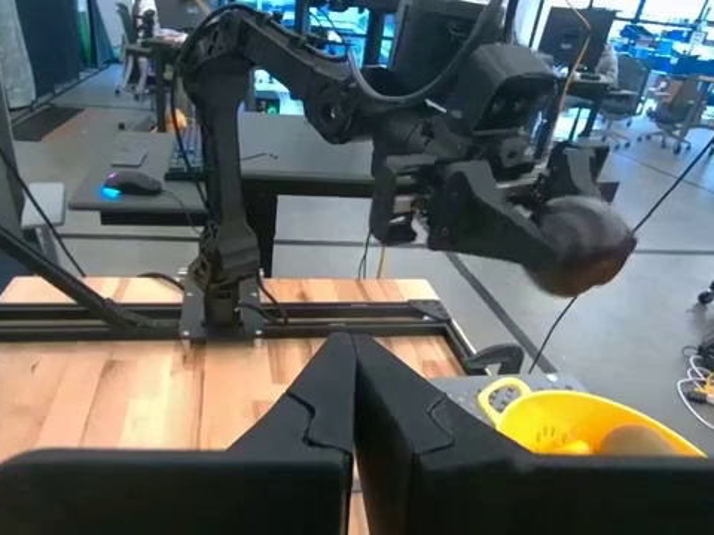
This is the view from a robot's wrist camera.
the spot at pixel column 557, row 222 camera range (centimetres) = 27.4
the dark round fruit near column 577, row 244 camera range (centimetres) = 26.9
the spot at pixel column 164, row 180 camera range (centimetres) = 109.6
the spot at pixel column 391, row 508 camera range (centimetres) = 7.1
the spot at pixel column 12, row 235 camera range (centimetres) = 58.6
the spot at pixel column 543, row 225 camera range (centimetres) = 28.0
